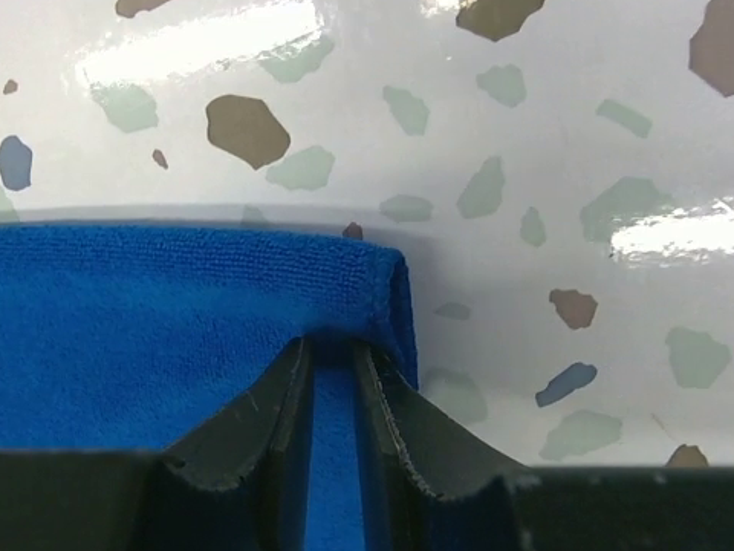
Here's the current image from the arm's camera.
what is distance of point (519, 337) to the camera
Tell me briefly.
The range from the camera to point (519, 337) is 5.6 inches.
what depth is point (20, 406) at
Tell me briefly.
The photo places point (20, 406) at a depth of 7.5 inches.
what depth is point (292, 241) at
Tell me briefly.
The depth at point (292, 241) is 5.6 inches.
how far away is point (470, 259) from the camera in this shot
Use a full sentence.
In this image, the depth of point (470, 259) is roughly 5.4 inches.
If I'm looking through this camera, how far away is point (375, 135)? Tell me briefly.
The distance from the camera to point (375, 135) is 5.2 inches.
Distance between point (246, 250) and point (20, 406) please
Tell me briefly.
Straight-line distance, point (246, 250) to point (20, 406): 4.2 inches.
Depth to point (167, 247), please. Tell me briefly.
By my estimate, point (167, 247) is 5.9 inches from the camera.
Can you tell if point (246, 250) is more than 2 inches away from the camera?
Yes
